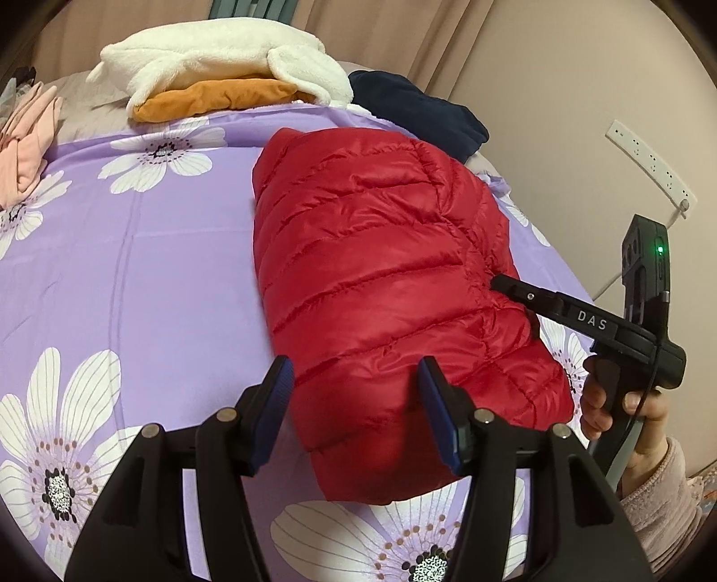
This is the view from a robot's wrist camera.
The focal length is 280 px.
Where along the depth axis is the bed at (135, 277), counting from the camera in mm? Not visible? Then just say "skip". 194 mm.
The surface at (210, 152) and the surface at (419, 175): which one is nearer to the camera? The surface at (419, 175).
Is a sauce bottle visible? No.
